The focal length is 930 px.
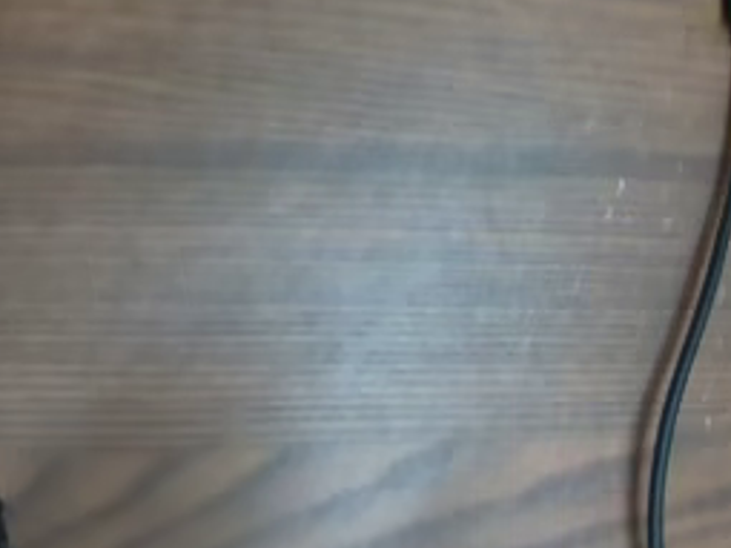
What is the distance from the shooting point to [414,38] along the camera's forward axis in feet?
0.985

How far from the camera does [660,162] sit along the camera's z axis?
0.996 ft

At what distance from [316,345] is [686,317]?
0.390ft

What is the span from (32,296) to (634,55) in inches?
8.09

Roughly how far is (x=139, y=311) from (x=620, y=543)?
0.158 metres

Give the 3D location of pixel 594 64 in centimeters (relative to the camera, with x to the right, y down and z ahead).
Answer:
(7.8, -7.1, 30.6)

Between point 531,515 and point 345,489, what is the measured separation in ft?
0.184

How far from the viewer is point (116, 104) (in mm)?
286

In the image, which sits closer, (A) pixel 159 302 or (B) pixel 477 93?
(A) pixel 159 302

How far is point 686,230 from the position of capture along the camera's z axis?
0.301m

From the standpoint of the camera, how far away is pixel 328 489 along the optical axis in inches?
10.84

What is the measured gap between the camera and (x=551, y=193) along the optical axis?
11.71 inches

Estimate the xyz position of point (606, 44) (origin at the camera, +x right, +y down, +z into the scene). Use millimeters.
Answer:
(83, -79, 308)

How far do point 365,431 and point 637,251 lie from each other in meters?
0.105

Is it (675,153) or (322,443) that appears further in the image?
(675,153)

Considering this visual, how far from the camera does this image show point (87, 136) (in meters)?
0.284

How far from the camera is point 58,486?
26.8 centimetres

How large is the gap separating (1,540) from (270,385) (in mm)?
181

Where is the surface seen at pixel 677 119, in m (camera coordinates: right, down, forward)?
(0.107, -0.053, 0.307)

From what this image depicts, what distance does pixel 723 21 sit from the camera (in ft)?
1.033
